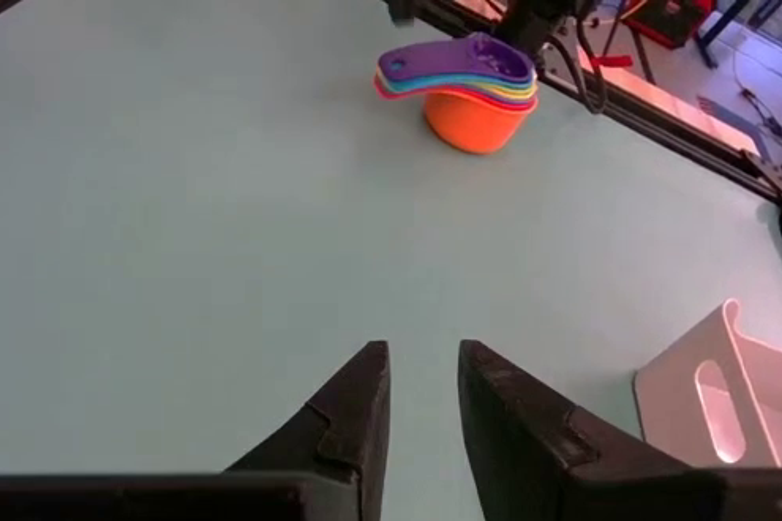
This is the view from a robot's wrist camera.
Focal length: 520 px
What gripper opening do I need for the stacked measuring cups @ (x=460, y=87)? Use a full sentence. A gripper closing on the stacked measuring cups @ (x=460, y=87) needs an opening of about 10.6 cm.
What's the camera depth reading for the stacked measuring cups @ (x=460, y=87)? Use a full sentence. From where the picture was taken, the stacked measuring cups @ (x=460, y=87) is about 37.6 cm away.
